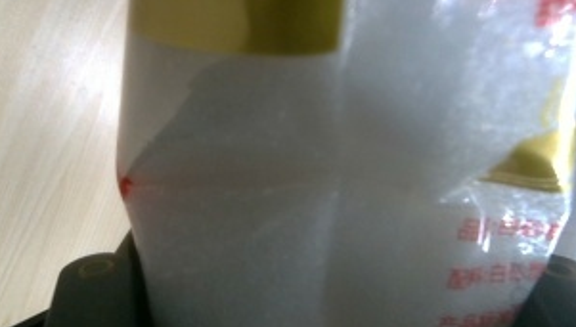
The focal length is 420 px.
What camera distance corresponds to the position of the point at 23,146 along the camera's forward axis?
173 mm

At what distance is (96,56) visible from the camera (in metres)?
0.200

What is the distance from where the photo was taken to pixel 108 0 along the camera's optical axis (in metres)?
0.195

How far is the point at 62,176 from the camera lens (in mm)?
204

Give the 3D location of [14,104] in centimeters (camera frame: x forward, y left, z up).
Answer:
(16.0, 11.0, 2.4)

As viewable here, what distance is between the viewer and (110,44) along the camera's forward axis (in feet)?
0.678

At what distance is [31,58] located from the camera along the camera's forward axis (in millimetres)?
162

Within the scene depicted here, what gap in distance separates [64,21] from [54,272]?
0.137m

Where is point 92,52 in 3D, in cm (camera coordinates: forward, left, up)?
(19.6, 9.5, 5.4)

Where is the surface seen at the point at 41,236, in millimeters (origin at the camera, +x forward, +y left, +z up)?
(203, 126, -37)

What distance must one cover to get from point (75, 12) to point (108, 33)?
26 mm

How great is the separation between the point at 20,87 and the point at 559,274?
184 mm

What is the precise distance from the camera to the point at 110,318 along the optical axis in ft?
0.199

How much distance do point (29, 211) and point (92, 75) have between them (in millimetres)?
72

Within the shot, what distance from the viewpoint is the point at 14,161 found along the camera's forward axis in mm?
170

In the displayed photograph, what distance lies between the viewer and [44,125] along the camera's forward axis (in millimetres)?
180

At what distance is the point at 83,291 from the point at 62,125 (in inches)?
5.94
